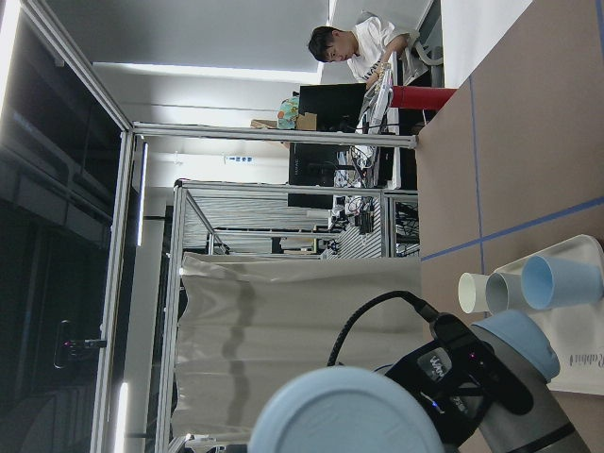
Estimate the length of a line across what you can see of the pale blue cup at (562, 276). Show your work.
Real span ~ 6.6 cm
Edge pixels: (562, 259), (562, 306)
Span in pixels = 306 - 259 = 47 px
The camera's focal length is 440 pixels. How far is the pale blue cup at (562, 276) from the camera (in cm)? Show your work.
Depth = focal length * real span / span in pixels = 440 * 6.6 / 47 = 61.8 cm
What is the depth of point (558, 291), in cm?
58.5
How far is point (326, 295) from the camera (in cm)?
186.9
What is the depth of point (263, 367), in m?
1.82
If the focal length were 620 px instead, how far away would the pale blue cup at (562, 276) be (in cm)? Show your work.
Depth = focal length * real span / span in pixels = 620 * 6.6 / 47 = 87.1 cm
